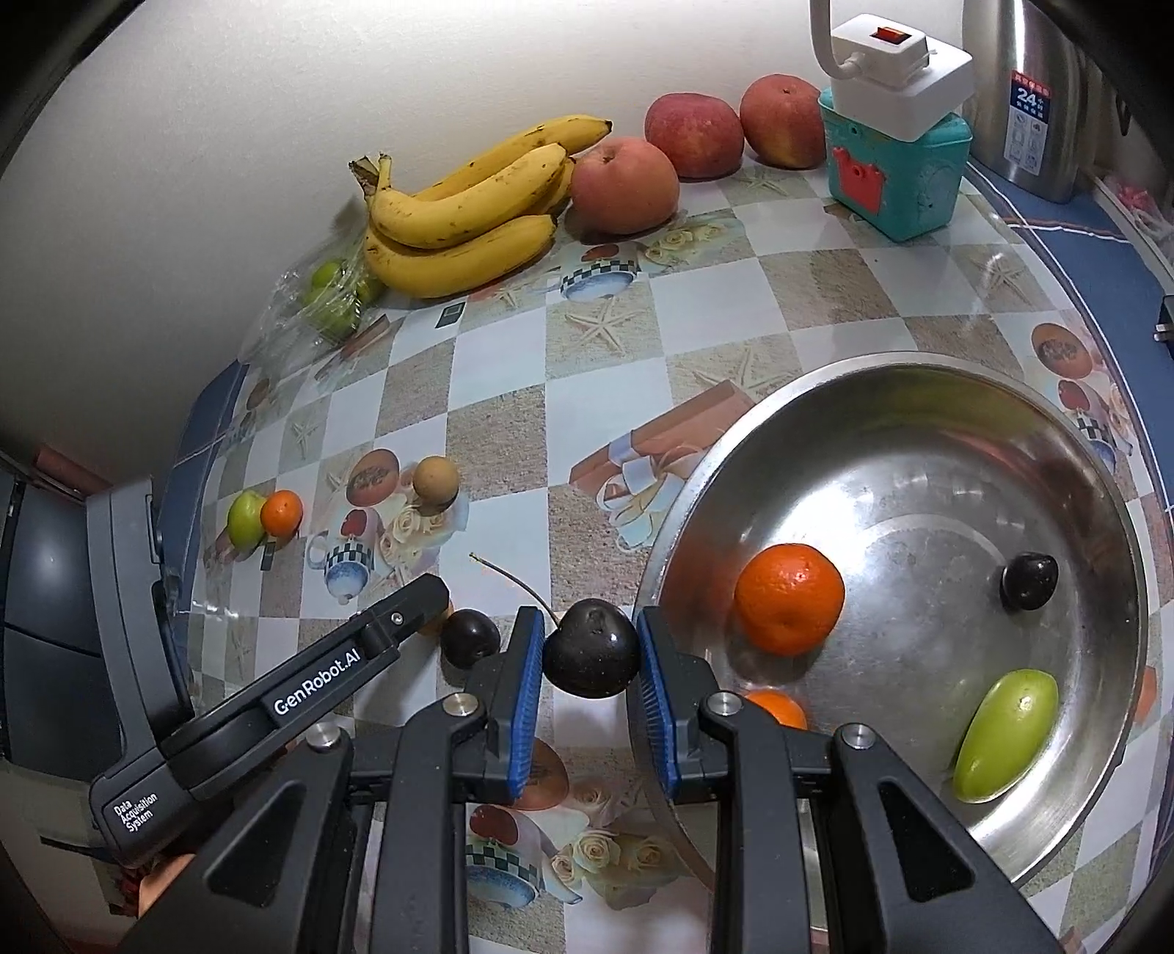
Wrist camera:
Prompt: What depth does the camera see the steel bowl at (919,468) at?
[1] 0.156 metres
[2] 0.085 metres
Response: [1]

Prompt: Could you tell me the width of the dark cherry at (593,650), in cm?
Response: 2.4 centimetres

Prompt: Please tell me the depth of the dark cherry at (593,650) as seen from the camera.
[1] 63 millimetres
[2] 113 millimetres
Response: [2]

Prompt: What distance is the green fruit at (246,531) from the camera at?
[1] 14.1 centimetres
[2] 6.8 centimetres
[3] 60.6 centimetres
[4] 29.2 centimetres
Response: [4]

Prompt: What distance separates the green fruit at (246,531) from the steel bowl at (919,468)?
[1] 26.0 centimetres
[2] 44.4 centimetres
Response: [2]

